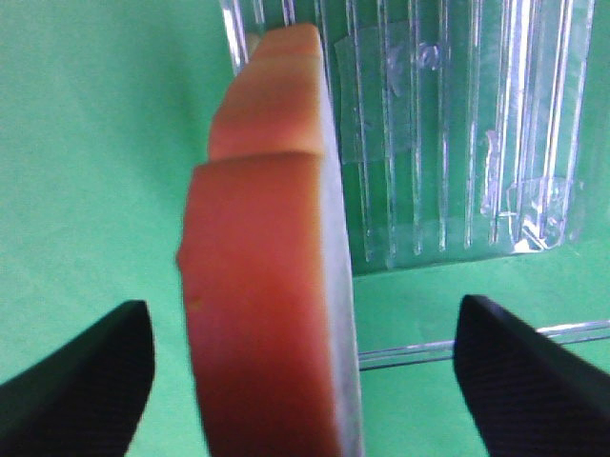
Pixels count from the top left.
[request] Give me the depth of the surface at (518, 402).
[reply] 0.091 m
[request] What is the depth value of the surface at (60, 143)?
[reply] 0.180 m
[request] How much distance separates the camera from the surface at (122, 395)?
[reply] 0.101 m
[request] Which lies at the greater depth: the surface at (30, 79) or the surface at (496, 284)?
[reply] the surface at (496, 284)
